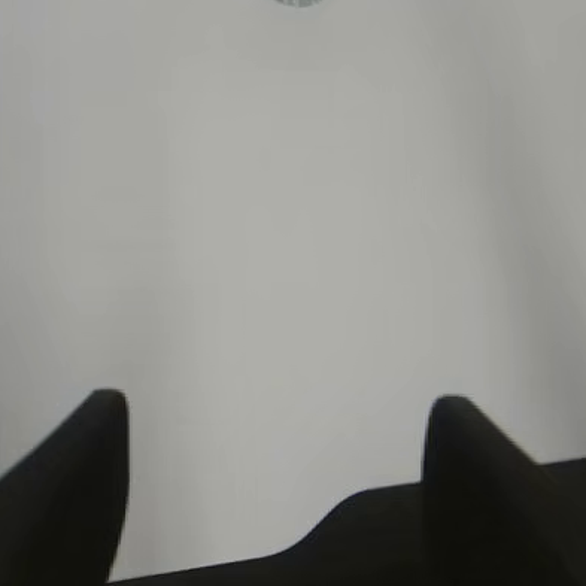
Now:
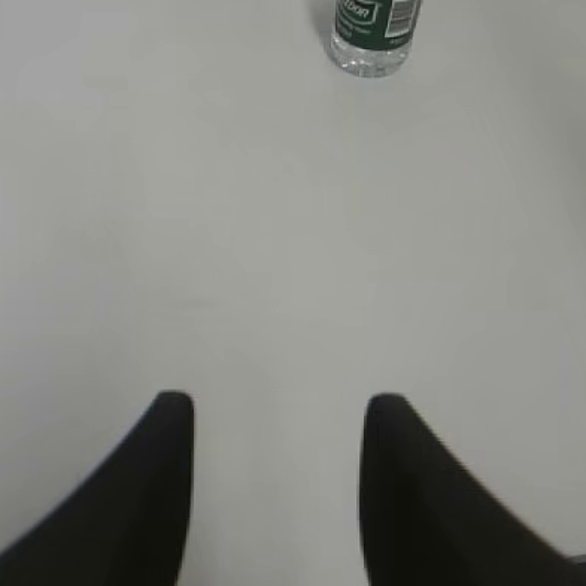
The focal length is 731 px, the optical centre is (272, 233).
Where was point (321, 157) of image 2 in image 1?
[239, 95]
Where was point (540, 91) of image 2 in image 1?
[457, 34]
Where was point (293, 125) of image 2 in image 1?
[214, 57]
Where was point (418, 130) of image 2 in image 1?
[335, 71]
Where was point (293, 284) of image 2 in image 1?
[203, 230]
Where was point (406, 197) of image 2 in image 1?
[316, 144]
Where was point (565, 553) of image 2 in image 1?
[406, 478]
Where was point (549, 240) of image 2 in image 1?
[439, 196]
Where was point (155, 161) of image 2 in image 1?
[75, 90]
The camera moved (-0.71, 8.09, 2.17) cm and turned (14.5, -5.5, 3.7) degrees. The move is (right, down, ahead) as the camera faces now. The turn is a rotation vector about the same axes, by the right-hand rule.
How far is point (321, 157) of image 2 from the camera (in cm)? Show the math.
In image 1: (239, 95)
Lens distortion: small
Corrected for the turn = (239, 95) rotated by (-14.5, 5.5, -3.7) degrees = (307, 282)
Disparity in y = 282 - 157 = 125 px
Pixels from centre = 282 - 233 = 49 px
Depth = (focal length · move down - pixels from centre · move ahead) / disparity = (731 · 8.09 - 49 · 2.17) / 125 = (5913.79 - 106.33) / 125 = 5807.46 / 125 = 46.5 cm
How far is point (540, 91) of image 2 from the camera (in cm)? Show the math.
In image 1: (457, 34)
Lens distortion: small
Corrected for the turn = (457, 34) rotated by (-14.5, 5.5, -3.7) degrees = (518, 207)
Disparity in y = 207 - 91 = 116 px
Pixels from centre = 207 - 233 = -26 px
Depth = (focal length · move down - pixels from centre · move ahead) / disparity = (731 · 8.09 - (-26) · 2.17) / 116 = (5913.79 - (-56.42)) / 116 = 5970.21 / 116 = 51.5 cm
